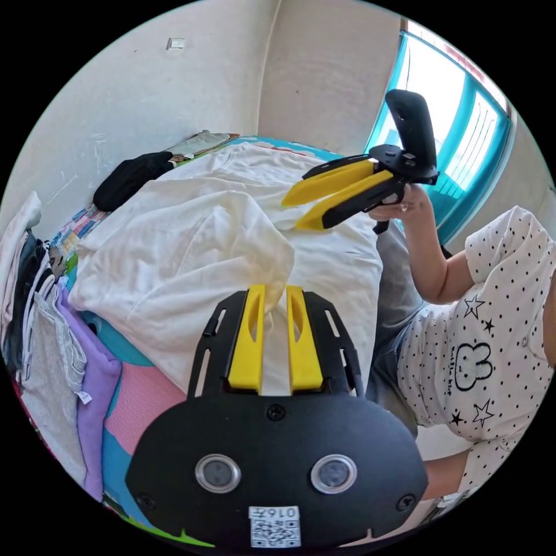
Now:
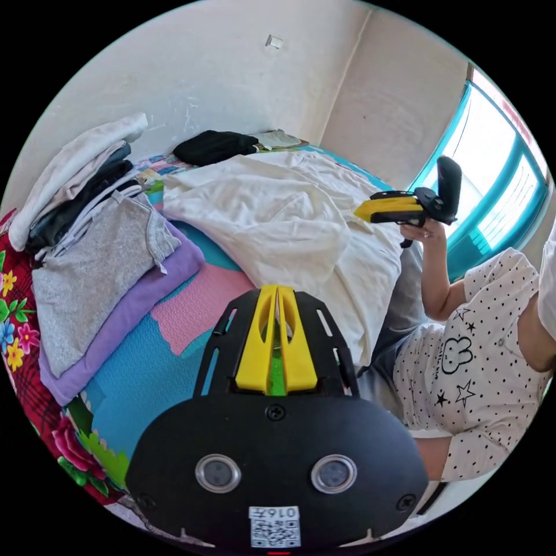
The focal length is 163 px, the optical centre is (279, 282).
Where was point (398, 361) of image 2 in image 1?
[400, 366]
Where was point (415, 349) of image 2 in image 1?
[418, 348]
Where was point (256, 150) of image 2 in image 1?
[173, 166]
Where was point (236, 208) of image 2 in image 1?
[133, 271]
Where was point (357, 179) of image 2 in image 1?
[300, 158]
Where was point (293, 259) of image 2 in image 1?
hidden
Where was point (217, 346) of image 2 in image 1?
on the gripper
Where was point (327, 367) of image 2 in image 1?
on the gripper
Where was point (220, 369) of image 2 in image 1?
on the gripper
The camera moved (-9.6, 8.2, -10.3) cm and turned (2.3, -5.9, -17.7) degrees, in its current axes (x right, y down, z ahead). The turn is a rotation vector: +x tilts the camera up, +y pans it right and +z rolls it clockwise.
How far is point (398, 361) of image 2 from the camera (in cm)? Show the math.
Same point in image 1: (400, 366)
Lens distortion: too large to triangulate
Estimated depth: about 37.9 cm
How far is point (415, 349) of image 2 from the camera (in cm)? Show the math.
Same point in image 1: (418, 348)
Lens distortion: too large to triangulate
Estimated depth: about 35.3 cm
